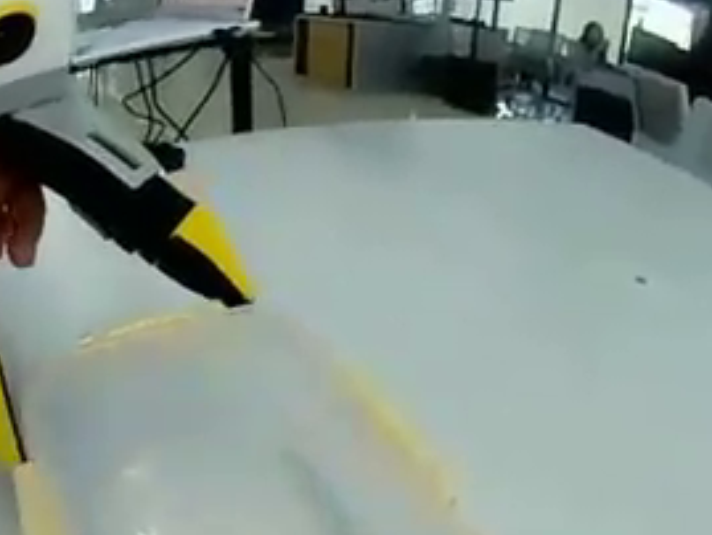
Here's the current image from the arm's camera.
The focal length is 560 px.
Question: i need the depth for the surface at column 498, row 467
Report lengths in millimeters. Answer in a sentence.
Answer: The z-distance from the camera to the surface at column 498, row 467 is 252 millimetres.

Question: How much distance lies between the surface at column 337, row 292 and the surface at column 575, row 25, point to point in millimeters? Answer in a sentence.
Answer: As the crow flies, the surface at column 337, row 292 to the surface at column 575, row 25 is 5925 millimetres.

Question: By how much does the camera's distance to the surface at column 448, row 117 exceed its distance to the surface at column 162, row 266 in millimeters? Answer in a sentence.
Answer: The distance from the camera to the surface at column 448, row 117 exceeds that to the surface at column 162, row 266 by 4383 millimetres.

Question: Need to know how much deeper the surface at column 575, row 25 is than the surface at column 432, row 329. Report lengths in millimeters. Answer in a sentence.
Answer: Depth-wise, the surface at column 575, row 25 exceeds the surface at column 432, row 329 by 4801 millimetres.

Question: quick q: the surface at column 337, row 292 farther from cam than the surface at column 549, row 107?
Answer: No.

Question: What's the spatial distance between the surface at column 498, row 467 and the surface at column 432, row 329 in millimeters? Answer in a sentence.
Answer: The surface at column 498, row 467 and the surface at column 432, row 329 sit about 115 millimetres from each other.

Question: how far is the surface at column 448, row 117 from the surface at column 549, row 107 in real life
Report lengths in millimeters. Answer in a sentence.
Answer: A string stretched from the surface at column 549, row 107 to the surface at column 448, row 117 would measure 1196 millimetres.

